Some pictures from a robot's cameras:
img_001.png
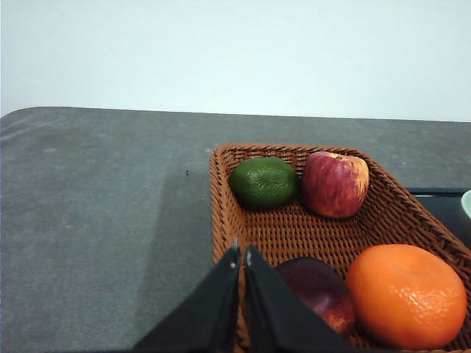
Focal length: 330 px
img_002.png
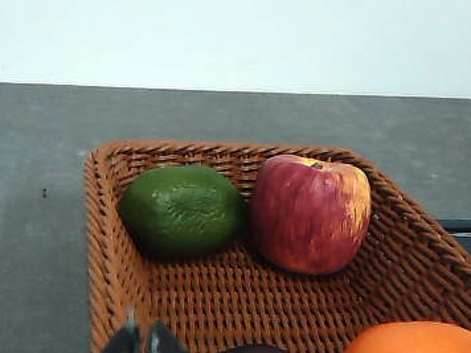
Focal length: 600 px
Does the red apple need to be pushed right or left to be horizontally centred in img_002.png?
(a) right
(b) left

b

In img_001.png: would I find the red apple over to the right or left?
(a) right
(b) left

a

